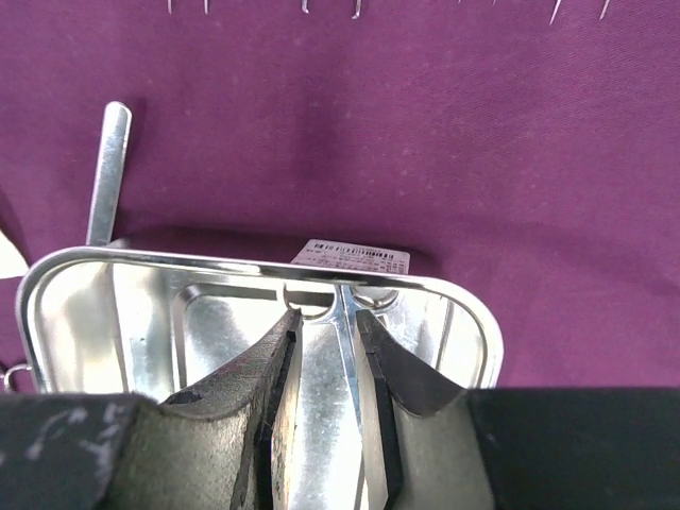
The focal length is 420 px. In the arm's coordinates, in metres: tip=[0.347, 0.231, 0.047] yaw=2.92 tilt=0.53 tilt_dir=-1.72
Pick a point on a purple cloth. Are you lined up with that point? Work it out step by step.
Purple cloth: pixel (482, 138)
Going straight down, the gripper lands at: (332, 286)
Error right in the picture ~ 0.054 m
Error up in the picture ~ 0.060 m
Picture right, in the arm's axes = (cos(yaw), sin(yaw)) = (cos(2.92), sin(2.92)) = (-0.976, 0.220)
Picture up, in the arm's axes = (-sin(yaw), cos(yaw)) = (-0.220, -0.976)
Move = error right * picture right + error up * picture up = 0.054 * (-0.976, 0.220) + 0.060 * (-0.220, -0.976) = (-0.066, -0.047) m
Target = tip + move = (0.347, 0.231) + (-0.066, -0.047) = (0.281, 0.184) m
Distance to move = sqrt((-0.066)**2 + (-0.047)**2) = 0.081 m
Lined up (within 0.02 m)? 0.081 >= 0.02, so no
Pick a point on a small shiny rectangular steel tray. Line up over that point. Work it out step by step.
Small shiny rectangular steel tray: pixel (114, 319)
Going straight down, the gripper lands at: (332, 286)
Error right in the picture ~ -0.095 m
Error up in the picture ~ -0.017 m
Picture right, in the arm's axes = (cos(yaw), sin(yaw)) = (cos(2.92), sin(2.92)) = (-0.976, 0.220)
Picture up, in the arm's axes = (-sin(yaw), cos(yaw)) = (-0.220, -0.976)
Move = error right * picture right + error up * picture up = -0.095 * (-0.976, 0.220) + (-0.017) * (-0.220, -0.976) = (0.096, -0.004) m
Target = tip + move = (0.347, 0.231) + (0.096, -0.004) = (0.443, 0.227) m
Distance to move = sqrt(0.096**2 + (-0.004)**2) = 0.096 m
Lined up before moving (within 0.02 m)? 0.096 >= 0.02, so no
